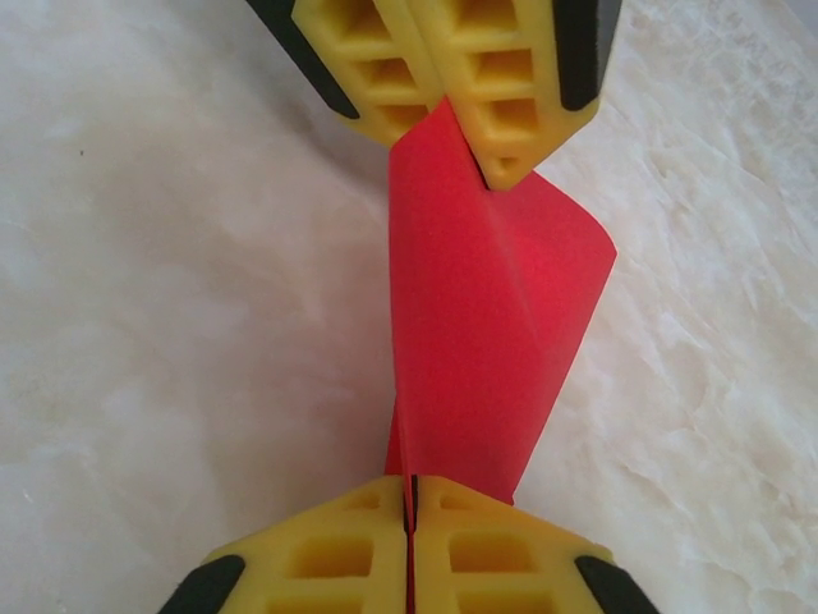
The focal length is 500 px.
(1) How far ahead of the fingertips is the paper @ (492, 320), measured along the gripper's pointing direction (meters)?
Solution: 0.029
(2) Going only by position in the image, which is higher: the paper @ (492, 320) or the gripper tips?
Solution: the paper @ (492, 320)
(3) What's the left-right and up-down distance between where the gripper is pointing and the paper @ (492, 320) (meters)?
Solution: right by 0.018 / up by 0.024
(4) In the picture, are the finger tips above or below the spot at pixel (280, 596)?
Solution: above
